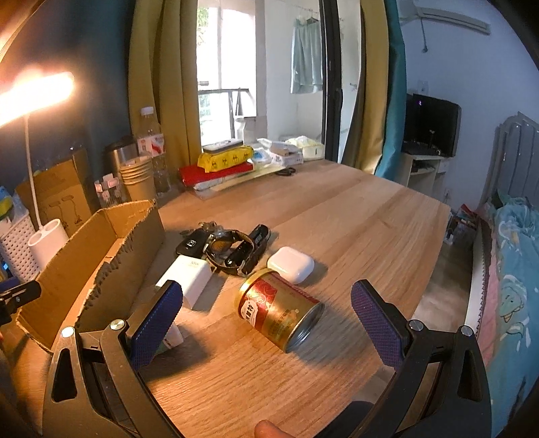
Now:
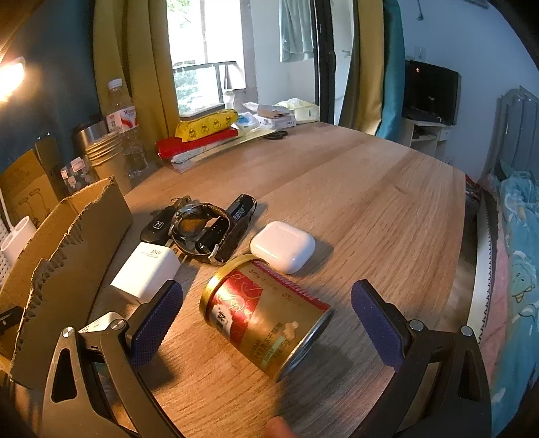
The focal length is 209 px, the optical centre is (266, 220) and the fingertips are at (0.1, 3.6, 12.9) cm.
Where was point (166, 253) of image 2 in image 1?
[204, 264]
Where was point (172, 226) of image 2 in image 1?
[206, 245]
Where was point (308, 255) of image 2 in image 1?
[308, 271]
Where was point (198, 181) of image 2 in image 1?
[219, 209]
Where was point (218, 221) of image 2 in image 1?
[242, 244]
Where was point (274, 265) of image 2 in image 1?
[284, 277]
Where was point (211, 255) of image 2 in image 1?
[239, 268]
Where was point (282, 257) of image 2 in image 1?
[290, 272]
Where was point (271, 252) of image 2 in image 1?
[282, 268]
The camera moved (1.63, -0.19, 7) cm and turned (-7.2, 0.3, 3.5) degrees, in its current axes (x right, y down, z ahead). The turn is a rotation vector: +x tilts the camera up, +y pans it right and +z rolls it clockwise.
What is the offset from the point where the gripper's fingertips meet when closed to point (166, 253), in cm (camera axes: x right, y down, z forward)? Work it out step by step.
Same point in image 1: (204, 264)
Lens distortion: too large to triangulate
Depth by eye ≈ 16.6 cm
Right of the camera ≈ -8.7 cm
Down from the camera ≈ 2.8 cm
From the fingertips = (right, down, depth) - fingertips = (-8.7, 2.8, 16.6) - (0.1, 3.6, 12.9) = (-8.8, -0.8, 3.7) cm
Is that point where the fingertips would close? no
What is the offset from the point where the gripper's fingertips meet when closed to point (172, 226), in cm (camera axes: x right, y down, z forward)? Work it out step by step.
Same point in image 1: (206, 245)
Lens distortion: too large to triangulate
Depth by eye ≈ 19.1 cm
Right of the camera ≈ -9.3 cm
Down from the camera ≈ 0.6 cm
From the fingertips = (right, down, depth) - fingertips = (-9.3, 0.6, 19.1) - (0.1, 3.6, 12.9) = (-9.4, -3.0, 6.2) cm
Is that point where the fingertips would close? no
